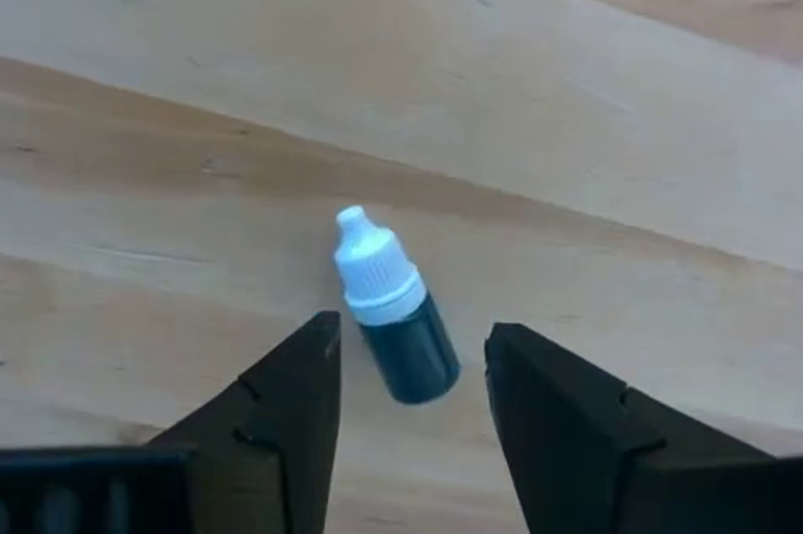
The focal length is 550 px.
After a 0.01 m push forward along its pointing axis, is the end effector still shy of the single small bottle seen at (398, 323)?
yes
